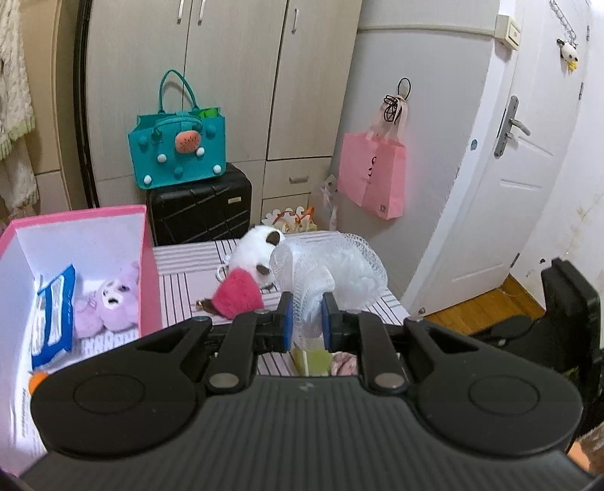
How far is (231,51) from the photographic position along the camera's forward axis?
821 millimetres

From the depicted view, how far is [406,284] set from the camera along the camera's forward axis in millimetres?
1026

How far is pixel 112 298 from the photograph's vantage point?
0.251m

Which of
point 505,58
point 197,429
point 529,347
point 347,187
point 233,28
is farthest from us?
point 347,187

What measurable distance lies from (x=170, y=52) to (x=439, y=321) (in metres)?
1.606

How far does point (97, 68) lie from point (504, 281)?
231.2 cm

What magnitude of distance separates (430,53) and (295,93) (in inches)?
21.90

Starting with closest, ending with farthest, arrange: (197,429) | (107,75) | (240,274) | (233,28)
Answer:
(197,429), (240,274), (107,75), (233,28)

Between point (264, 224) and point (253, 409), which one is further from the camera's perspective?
point (264, 224)

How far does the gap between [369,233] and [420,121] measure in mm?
519

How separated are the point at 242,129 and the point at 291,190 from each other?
40.6cm

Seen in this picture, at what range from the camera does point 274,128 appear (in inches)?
43.12

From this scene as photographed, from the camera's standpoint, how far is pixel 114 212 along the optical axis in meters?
0.271

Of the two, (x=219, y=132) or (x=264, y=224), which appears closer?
(x=219, y=132)

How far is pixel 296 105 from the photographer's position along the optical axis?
108.0cm

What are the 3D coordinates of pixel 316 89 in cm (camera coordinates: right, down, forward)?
(5.2, -60.5, 108.1)

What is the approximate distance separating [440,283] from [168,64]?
1.352 metres

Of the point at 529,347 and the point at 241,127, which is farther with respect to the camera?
the point at 241,127

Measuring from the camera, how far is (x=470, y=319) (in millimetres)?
1260

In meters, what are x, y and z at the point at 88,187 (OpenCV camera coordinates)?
(-0.630, -0.132, 0.634)

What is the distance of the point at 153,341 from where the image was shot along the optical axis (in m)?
0.076

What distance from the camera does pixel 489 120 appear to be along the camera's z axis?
67.2 cm

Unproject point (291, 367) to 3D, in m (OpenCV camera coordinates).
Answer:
(-0.013, 0.144, 0.277)
